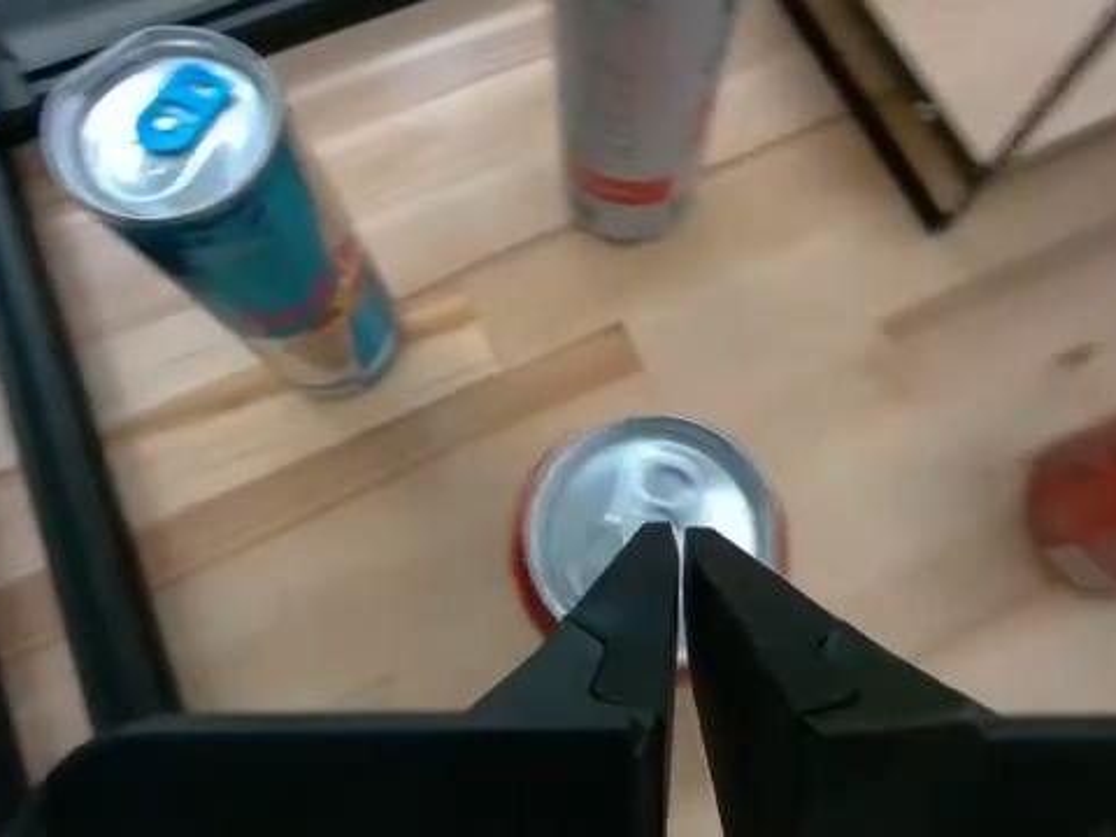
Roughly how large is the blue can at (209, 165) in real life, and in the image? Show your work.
Actual size ≈ 12.2 cm
Endpoints: (89, 63), (396, 324)
Size in the image = √((396 - 89)² + (324 - 63)²) = 403 px
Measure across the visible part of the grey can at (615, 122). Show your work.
Actual size ≈ 5.0 cm
Endpoints: (561, 122), (710, 122)
Size in the image = 710 - 561 = 149 px
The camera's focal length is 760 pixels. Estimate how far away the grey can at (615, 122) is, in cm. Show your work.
Distance from the camera = focal length · actual size / size in the image = 760 · 5.0 / 149 = 25.5 cm
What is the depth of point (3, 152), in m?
0.308
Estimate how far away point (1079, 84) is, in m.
0.290
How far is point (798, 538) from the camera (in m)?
0.285
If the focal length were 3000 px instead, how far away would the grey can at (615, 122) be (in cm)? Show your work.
Distance from the camera = focal length · actual size / size in the image = 3000 · 5.0 / 149 = 100.7 cm
